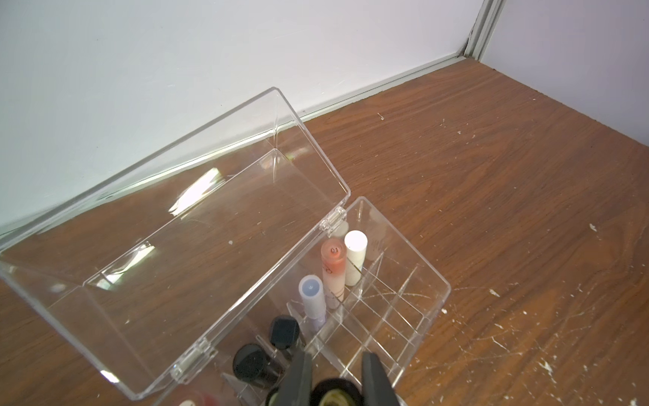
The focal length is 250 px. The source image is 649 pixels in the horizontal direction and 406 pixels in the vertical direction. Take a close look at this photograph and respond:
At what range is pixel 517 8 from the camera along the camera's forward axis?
482 mm

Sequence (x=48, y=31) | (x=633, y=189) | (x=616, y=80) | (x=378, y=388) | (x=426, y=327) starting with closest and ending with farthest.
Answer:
(x=378, y=388)
(x=426, y=327)
(x=48, y=31)
(x=633, y=189)
(x=616, y=80)

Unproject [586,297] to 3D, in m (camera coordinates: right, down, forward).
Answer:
(0.267, 0.089, 0.244)

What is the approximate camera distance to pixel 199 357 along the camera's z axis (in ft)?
0.455

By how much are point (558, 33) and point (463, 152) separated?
0.301 m

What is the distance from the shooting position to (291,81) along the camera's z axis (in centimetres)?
42.1

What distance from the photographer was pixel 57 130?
1.021 feet

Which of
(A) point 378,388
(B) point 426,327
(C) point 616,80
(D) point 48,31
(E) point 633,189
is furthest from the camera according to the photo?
(C) point 616,80

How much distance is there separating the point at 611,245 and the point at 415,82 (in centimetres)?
37.2

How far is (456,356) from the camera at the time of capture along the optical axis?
21.6 cm

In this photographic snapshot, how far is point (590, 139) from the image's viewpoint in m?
0.388

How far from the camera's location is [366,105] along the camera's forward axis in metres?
0.452

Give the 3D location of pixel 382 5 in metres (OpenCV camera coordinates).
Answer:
(0.093, -0.289, 0.408)

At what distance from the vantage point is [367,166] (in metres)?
0.359

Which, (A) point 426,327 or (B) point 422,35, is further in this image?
(B) point 422,35

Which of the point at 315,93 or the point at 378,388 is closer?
the point at 378,388

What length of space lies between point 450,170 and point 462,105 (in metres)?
0.169

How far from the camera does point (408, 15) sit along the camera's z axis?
44.1 cm

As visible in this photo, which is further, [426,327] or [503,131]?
[503,131]

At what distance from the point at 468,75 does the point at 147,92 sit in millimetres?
555

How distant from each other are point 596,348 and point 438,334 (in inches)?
5.69

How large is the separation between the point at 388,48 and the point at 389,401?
1.686 ft

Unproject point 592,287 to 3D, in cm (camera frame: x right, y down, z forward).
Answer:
(28.0, 8.2, 25.0)
